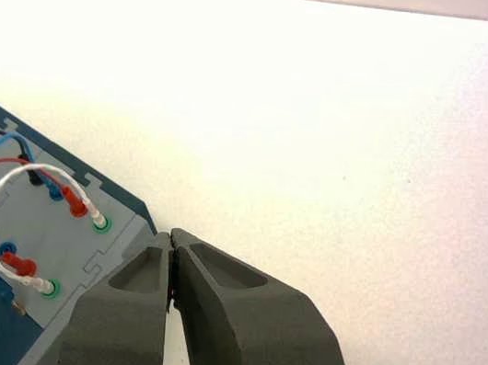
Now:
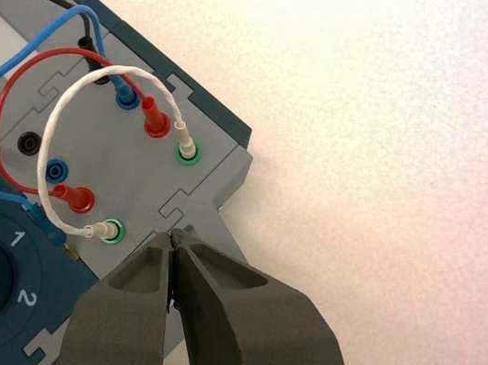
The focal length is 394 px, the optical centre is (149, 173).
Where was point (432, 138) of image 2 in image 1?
[294, 199]
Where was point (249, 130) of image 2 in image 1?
[142, 202]
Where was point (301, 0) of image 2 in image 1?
[189, 116]
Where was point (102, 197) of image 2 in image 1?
[42, 265]
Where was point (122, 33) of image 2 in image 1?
[52, 150]
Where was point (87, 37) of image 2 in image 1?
[23, 153]
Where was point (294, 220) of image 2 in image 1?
hidden
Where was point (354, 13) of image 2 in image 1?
[226, 120]
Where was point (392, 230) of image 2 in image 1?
[278, 271]
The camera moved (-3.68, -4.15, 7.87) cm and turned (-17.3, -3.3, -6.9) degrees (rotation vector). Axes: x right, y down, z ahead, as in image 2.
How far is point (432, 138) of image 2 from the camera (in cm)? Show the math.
Match in image 1: (294, 199)
Lens distortion: small
With the camera's turn undone = (294, 199) rotated by (17.3, 3.3, 6.9) degrees = (327, 97)
Shift in x = 327 − 432 = -105 px
Pixels from centre = 327 − 149 = 178 px
Depth = (focal length × move right − pixels from centre × move ahead) / shift = (394 × (-3.68) − 178 × 7.87) / (-105) = (-1449.92 − 1400.86) / (-105) = -2850.78 / (-105) = 27.2 cm
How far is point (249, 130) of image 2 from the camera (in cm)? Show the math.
Match in image 1: (142, 202)
Lens distortion: small
With the camera's turn undone = (142, 202) rotated by (17.3, 3.3, 6.9) degrees = (169, 82)
Shift in x = 169 − 249 = -80 px
Pixels from centre = 169 − 149 = 20 px
Depth = (focal length × move right − pixels from centre × move ahead) / shift = (394 × (-3.68) − 20 × 7.87) / (-80) = (-1449.92 − 157.4) / (-80) = -1607.32 / (-80) = 20.1 cm
